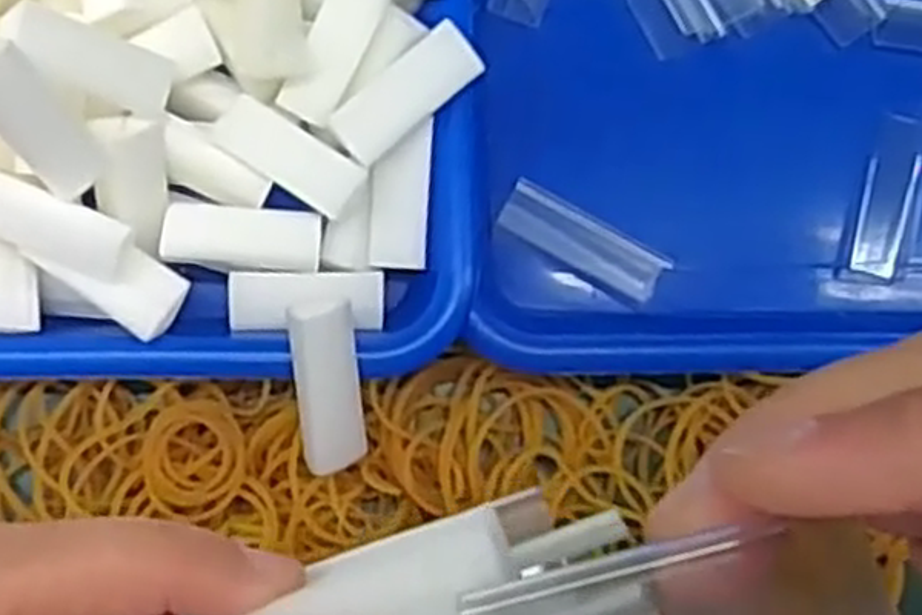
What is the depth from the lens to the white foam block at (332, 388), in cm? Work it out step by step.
Edge pixels: (317, 301), (338, 474)
Physical size across the line of sight ≈ 4.8 cm
Size in the image = √((338 - 317)² + (474 - 301)²) = 174 px
Focal length ≈ 1110 px
Distance = focal length · physical size / size in the image = 1110 · 4.8 / 174 = 30.6 cm
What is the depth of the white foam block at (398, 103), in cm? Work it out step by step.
Edge pixels: (343, 147), (468, 40)
Physical size across the line of sight ≈ 4.8 cm
Size in the image = √((468 - 343)² + (147 - 40)²) = 165 px
Distance = focal length · physical size / size in the image = 1110 · 4.8 / 165 = 32.3 cm
